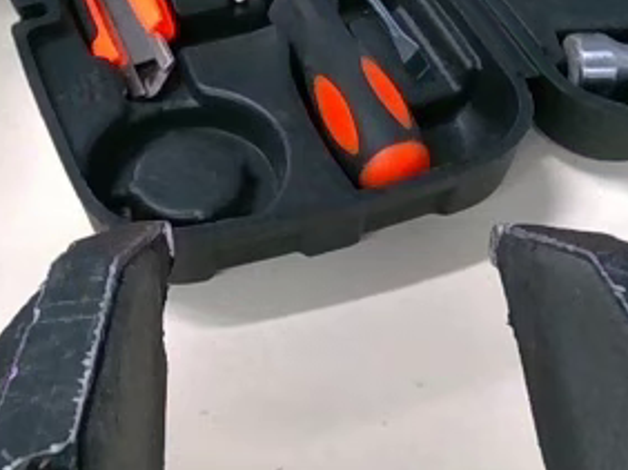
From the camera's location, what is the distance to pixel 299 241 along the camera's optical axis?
249mm

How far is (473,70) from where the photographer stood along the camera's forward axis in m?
0.29

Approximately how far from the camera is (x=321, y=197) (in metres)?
0.25

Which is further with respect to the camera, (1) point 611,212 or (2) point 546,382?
(1) point 611,212

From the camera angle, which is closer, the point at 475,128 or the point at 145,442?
the point at 145,442

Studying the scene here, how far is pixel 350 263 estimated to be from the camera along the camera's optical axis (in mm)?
262

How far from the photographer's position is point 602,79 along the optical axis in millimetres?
286

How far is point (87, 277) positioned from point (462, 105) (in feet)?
0.73

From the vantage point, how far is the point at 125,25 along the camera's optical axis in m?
0.29

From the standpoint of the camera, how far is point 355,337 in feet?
0.81

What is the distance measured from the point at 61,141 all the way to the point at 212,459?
104 mm

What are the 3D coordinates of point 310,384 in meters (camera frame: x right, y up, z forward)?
(-0.001, -0.040, 0.239)

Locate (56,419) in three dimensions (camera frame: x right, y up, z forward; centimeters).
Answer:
(-1.9, -1.3, 6.4)

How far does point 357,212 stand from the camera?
9.71 inches

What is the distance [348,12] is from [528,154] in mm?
79

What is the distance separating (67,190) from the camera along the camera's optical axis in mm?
278

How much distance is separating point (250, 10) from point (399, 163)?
0.09 meters

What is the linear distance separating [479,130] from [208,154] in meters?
0.09

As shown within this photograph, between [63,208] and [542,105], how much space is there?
0.16 metres

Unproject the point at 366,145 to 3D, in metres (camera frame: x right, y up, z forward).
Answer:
(0.015, 0.027, 0.259)
